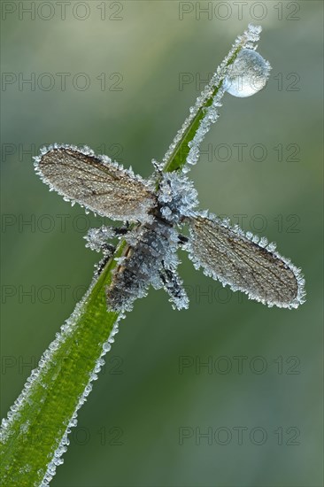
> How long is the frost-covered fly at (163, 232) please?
The overall length of the frost-covered fly at (163, 232) works out to 1.5 cm.
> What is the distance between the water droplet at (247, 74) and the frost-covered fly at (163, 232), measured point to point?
distance from the water droplet at (247, 74) to the frost-covered fly at (163, 232) is roughly 0.9 cm
